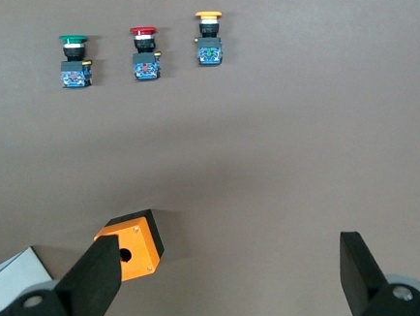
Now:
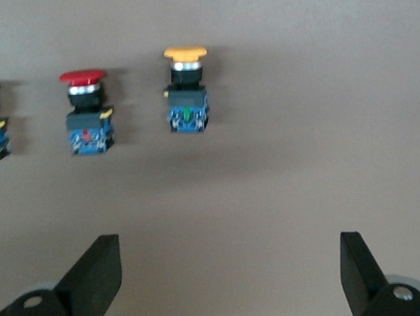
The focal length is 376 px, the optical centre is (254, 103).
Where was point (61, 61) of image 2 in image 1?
[128, 22]
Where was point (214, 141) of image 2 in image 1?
[226, 74]
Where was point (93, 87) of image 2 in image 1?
[150, 36]
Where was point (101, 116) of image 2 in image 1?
[154, 54]
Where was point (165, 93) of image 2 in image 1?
[196, 39]
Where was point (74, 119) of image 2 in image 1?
[137, 56]
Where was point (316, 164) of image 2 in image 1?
[294, 90]
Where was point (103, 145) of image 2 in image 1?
[155, 74]
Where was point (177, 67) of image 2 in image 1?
[203, 22]
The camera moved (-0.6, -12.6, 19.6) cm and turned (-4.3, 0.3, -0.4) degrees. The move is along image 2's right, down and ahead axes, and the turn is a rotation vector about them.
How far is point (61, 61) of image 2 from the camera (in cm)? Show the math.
In image 1: (128, 22)
Lens distortion: small
With the camera's turn undone = (128, 22) rotated by (4.3, -0.3, 0.4) degrees = (124, -9)
Parallax in y = -9 − 61 = -70 px
Pixels from centre = -9 − 103 = -112 px
Depth = (focal length × move down − pixels from centre × move ahead) ÷ parallax = (376 × (-12.6) − (-112) × 19.6) ÷ (-70) = (-4737.6 − (-2195.2)) ÷ (-70) = -2542.4 ÷ (-70) = 36.3 cm
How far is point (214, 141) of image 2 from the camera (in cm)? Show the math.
In image 1: (226, 74)
Lens distortion: small
With the camera's turn undone = (226, 74) rotated by (4.3, -0.3, 0.4) degrees = (224, 45)
Parallax in y = 45 − 141 = -96 px
Pixels from centre = 45 − 103 = -58 px
Depth = (focal length × move down − pixels from centre × move ahead) ÷ parallax = (376 × (-12.6) − (-58) × 19.6) ÷ (-96) = (-4737.6 − (-1136.8)) ÷ (-96) = -3600.8 ÷ (-96) = 37.5 cm
